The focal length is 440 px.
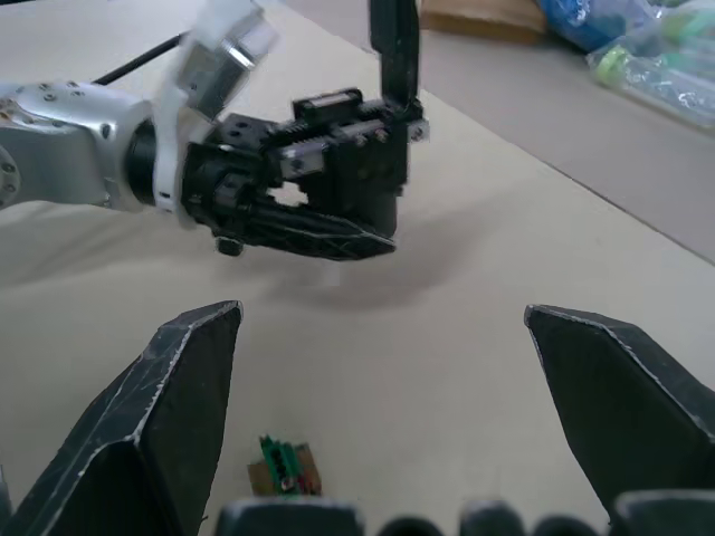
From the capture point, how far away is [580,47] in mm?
517

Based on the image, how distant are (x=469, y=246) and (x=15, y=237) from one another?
28.9 centimetres

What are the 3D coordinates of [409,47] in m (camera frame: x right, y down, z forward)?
(0.023, -0.102, 0.202)

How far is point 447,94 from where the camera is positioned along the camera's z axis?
42.4cm

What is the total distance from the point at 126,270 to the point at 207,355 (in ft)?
0.695

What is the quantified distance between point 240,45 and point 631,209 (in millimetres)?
290

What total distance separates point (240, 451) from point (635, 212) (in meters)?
0.307

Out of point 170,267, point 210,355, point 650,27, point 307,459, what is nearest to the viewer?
point 210,355

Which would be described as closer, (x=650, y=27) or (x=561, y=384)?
(x=561, y=384)

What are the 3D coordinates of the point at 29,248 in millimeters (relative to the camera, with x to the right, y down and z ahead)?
(-204, -12, 267)

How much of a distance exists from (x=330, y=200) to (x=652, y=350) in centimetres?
16.0

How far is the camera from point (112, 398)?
0.062 metres

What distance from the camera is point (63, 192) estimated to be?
0.705 feet

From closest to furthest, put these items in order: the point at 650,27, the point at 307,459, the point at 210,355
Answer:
1. the point at 210,355
2. the point at 307,459
3. the point at 650,27

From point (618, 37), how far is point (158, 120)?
0.471 metres

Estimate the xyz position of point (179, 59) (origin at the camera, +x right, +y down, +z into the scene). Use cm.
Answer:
(-7.7, -8.9, 18.4)

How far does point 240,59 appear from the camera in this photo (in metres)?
0.181

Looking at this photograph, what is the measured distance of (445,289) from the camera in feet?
0.848

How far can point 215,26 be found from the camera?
175 millimetres

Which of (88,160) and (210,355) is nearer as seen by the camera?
(210,355)

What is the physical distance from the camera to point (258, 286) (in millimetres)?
252

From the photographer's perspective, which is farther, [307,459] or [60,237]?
[60,237]

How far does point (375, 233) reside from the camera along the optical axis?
21.4cm
